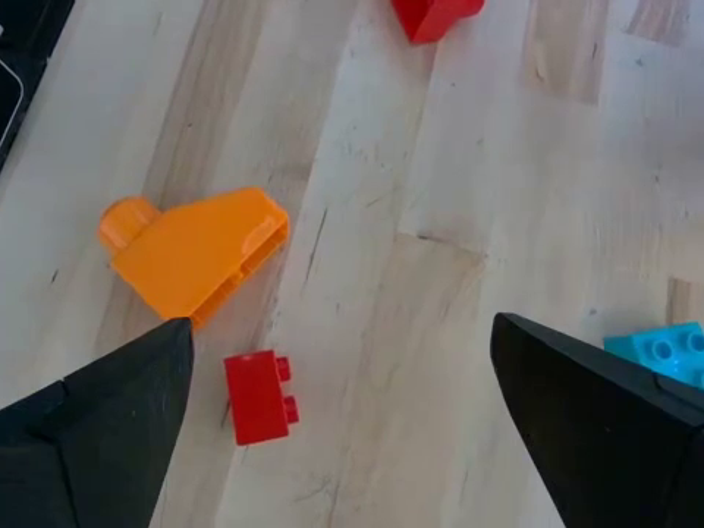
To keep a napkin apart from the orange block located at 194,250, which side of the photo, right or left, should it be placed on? Right
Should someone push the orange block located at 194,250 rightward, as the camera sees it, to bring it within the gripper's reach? Yes
